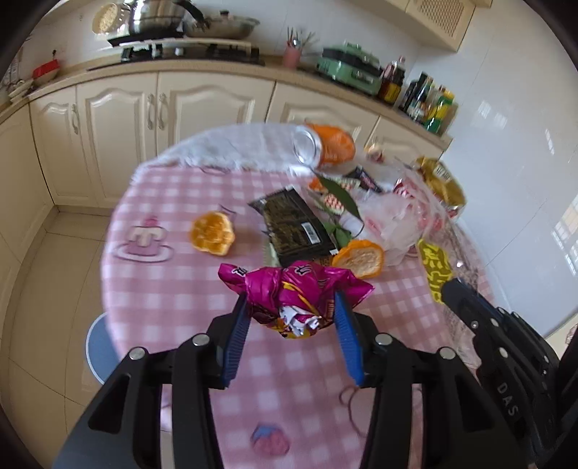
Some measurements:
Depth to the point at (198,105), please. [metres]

0.601 metres.

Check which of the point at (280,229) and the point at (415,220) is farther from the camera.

The point at (415,220).

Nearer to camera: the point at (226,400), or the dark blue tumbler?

I can't answer that: there isn't a dark blue tumbler in the photo.

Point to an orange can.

(327,144)

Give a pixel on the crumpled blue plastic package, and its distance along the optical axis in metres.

This photo doesn't show any crumpled blue plastic package.

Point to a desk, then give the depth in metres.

(173,299), 0.138 metres

